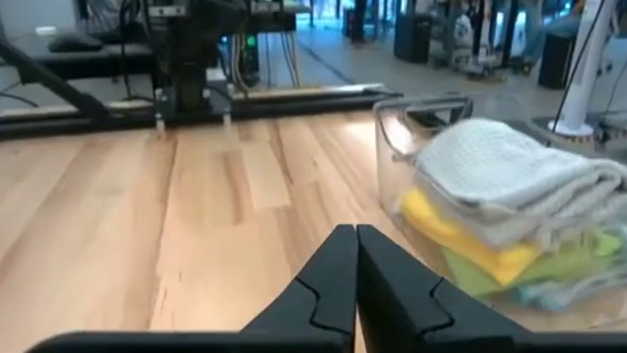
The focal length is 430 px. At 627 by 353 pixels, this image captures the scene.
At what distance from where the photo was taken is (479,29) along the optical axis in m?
4.151

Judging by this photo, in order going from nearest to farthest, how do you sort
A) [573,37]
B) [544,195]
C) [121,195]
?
[544,195] < [121,195] < [573,37]

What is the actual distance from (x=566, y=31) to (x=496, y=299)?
410.9 cm

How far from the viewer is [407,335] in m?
0.066

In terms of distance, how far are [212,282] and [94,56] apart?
841 mm

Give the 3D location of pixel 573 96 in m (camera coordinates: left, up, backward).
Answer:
(-1.788, 0.552, -2.897)

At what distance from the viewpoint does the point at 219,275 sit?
36.7cm

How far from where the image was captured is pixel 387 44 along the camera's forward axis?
542.3 cm

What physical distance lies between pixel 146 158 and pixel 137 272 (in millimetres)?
255

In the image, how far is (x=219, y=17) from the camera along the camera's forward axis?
0.506 metres

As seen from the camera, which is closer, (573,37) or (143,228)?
(143,228)

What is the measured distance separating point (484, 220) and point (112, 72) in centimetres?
97.2

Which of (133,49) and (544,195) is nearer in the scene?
(544,195)

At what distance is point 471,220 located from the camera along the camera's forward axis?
0.309 metres

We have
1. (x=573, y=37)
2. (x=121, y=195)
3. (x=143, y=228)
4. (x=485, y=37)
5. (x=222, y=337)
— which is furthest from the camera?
(x=485, y=37)

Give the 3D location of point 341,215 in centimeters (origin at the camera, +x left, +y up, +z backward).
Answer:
(-2.9, -4.1, -45.2)

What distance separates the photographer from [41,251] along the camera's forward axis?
0.400 meters

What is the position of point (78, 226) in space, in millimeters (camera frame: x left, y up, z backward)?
(238, -50, -439)

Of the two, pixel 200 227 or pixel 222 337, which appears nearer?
pixel 222 337

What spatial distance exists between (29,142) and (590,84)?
321.8cm

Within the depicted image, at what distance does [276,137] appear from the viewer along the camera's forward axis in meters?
0.660

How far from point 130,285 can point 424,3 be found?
4966 mm

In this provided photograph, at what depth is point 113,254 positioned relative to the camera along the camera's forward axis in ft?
1.300
